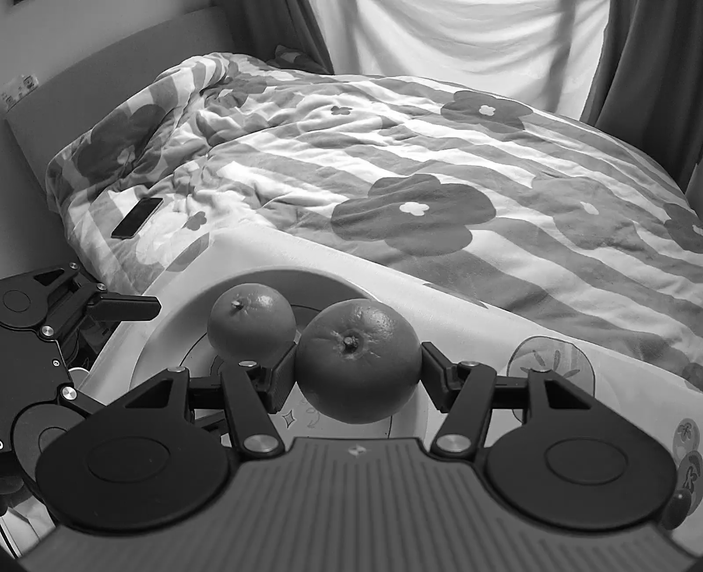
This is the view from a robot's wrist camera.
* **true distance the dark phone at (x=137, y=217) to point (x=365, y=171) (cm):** 55.1
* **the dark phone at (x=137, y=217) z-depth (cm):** 64.4
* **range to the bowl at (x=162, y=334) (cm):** 21.0
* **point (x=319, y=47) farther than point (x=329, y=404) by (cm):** 115.4
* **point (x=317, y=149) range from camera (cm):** 77.7
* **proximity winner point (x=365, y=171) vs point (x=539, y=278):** point (x=539, y=278)
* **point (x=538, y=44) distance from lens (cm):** 91.6
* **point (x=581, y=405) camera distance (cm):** 6.5
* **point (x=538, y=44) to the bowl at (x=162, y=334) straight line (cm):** 147.1
